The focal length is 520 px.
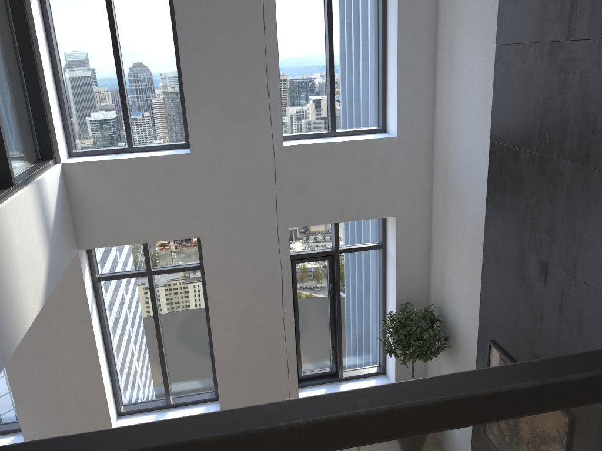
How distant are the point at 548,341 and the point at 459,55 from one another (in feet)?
9.66

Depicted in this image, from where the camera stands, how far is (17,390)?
5951 millimetres

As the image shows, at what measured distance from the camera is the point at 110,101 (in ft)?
18.6

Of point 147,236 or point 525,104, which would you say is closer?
point 525,104

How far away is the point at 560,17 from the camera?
3271 mm

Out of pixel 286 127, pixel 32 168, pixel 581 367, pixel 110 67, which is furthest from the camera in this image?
pixel 286 127

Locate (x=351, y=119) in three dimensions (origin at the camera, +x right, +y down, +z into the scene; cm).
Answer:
(61, -127, 623)

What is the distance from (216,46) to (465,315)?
3.87 meters

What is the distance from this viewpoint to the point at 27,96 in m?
5.03

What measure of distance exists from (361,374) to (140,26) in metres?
5.15

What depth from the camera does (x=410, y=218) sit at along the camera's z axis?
20.5 feet

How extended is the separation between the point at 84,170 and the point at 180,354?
106 inches

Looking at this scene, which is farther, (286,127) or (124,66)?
(286,127)

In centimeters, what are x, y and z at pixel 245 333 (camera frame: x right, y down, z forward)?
(-67, 130, 628)

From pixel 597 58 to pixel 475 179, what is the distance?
2211mm

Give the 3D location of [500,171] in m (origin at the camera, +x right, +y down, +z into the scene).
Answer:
(1.58, -0.43, 4.13)

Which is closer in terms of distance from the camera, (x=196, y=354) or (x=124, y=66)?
(x=124, y=66)

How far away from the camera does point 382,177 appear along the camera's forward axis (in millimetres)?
6023

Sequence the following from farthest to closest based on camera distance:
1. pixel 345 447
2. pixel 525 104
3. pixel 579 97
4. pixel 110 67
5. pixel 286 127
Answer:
pixel 286 127 > pixel 110 67 > pixel 525 104 > pixel 579 97 > pixel 345 447

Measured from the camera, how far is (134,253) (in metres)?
6.21

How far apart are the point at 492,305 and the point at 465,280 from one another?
3.76 ft

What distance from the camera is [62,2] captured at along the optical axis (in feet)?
17.4

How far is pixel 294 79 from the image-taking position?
5969 millimetres
